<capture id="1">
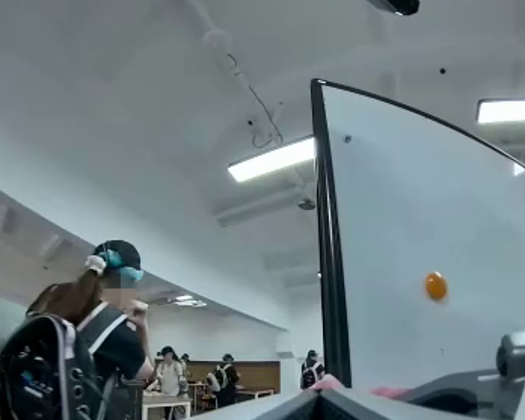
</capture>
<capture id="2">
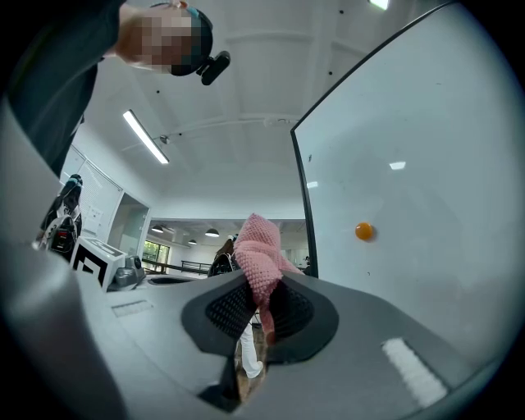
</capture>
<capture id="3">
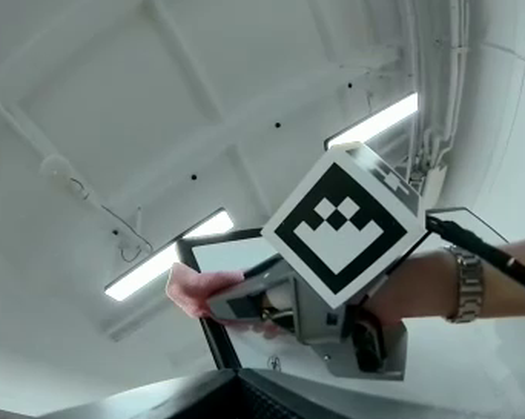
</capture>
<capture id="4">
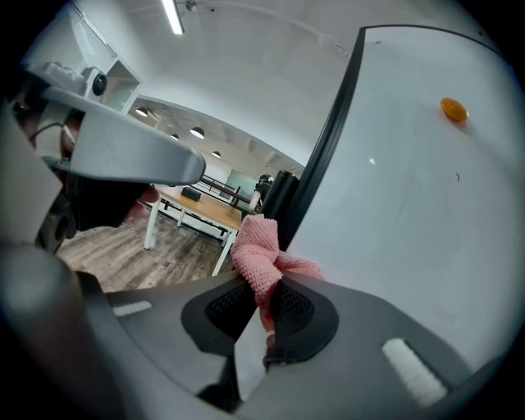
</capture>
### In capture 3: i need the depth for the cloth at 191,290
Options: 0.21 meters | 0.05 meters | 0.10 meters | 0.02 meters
0.21 meters

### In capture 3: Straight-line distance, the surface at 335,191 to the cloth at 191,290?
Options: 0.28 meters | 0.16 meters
0.16 meters

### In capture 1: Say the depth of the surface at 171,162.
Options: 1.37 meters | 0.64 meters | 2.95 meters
2.95 meters

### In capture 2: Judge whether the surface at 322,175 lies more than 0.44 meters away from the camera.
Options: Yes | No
No

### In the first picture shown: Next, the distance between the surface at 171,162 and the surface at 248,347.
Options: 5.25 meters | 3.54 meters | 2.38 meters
3.54 meters

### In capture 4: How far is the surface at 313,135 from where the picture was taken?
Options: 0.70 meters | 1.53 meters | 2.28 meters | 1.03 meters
2.28 meters

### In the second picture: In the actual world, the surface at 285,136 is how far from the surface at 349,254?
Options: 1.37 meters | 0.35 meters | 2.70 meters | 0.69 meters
2.70 meters

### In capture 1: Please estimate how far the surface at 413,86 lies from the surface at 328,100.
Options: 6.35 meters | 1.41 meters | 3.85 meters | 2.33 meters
2.33 meters

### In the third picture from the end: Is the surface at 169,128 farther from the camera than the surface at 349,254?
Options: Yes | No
Yes

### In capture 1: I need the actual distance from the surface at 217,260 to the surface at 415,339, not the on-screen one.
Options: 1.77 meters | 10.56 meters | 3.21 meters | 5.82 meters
3.21 meters

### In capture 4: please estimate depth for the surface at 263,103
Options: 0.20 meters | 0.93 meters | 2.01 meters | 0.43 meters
2.01 meters

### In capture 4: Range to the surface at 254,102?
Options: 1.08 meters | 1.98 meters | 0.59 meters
1.98 meters

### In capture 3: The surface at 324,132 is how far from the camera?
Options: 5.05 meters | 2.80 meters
2.80 meters

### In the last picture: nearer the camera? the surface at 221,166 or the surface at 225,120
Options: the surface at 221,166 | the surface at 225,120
the surface at 225,120

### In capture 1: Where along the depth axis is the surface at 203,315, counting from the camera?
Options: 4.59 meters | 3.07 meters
4.59 meters

